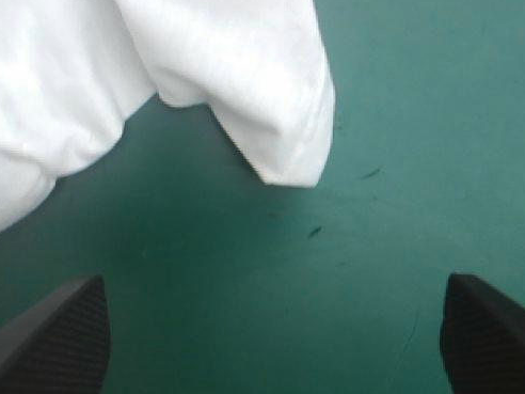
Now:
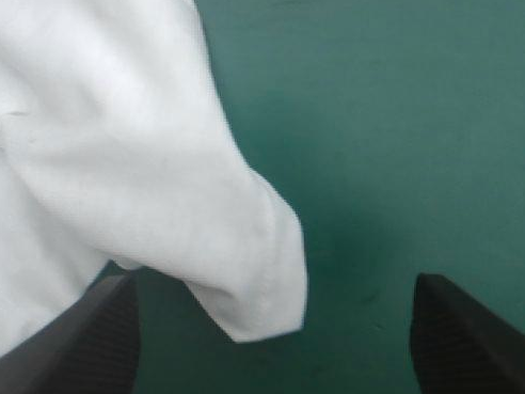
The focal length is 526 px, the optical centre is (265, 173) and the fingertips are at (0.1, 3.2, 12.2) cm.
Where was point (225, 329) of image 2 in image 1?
[260, 168]
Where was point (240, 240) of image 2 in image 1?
[296, 85]
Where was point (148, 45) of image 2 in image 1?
out of view
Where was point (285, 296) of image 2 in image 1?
[315, 148]
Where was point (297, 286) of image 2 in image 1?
[324, 142]
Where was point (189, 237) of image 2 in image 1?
[254, 71]
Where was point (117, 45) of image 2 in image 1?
out of view
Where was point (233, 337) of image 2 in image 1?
[263, 178]
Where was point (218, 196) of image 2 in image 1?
[286, 38]
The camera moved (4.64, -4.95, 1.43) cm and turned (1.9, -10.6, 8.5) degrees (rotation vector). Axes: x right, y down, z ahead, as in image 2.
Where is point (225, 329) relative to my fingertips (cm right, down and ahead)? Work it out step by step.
In image 1: (260, 168)
Lens distortion: small
With the camera's turn undone = (260, 168) rotated by (-1.9, 10.6, -8.5) degrees = (359, 179)
Disparity in y = 179 - 329 = -150 px
Pixels from centre = 179 - 173 = 6 px
Depth = (focal length * move down - pixels from centre * move ahead) / disparity = (526 * (-4.95) - 6 * 1.43) / (-150) = (-2603.7 - 8.58) / (-150) = -2612.28 / (-150) = 17.4 cm
Right of the camera = (x - centre x) * depth / focal length = (225 - 265) * 17.4 / 526 = -1.3 cm
Down from the camera = (y - centre y) * depth / focal length = (329 - 173) * 17.4 / 526 = 5.2 cm
From the fingertips = (right, down, depth) - fingertips = (-1.3, 5.2, 17.4) - (0.1, 3.2, 12.2) = (-1.4, 2.0, 5.2) cm
Would the fingertips close on that exact spot? no
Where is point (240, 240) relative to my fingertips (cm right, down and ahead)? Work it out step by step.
In image 1: (296, 85)
Lens distortion: small
With the camera's turn undone = (296, 85) rotated by (-1.9, 10.6, -8.5) degrees = (383, 90)
Disparity in y = 90 - 240 = -150 px
Pixels from centre = 90 - 173 = -83 px
Depth = (focal length * move down - pixels from centre * move ahead) / disparity = (526 * (-4.95) - (-83) * 1.43) / (-150) = (-2603.7 - (-118.69)) / (-150) = -2485.01 / (-150) = 16.6 cm
Right of the camera = (x - centre x) * depth / focal length = (240 - 265) * 16.6 / 526 = -0.8 cm
Down from the camera = (y - centre y) * depth / focal length = (240 - 173) * 16.6 / 526 = 2.1 cm
From the fingertips = (right, down, depth) - fingertips = (-0.8, 2.1, 16.6) - (0.1, 3.2, 12.2) = (-0.9, -1.1, 4.4) cm
Would the fingertips close on that exact spot? no
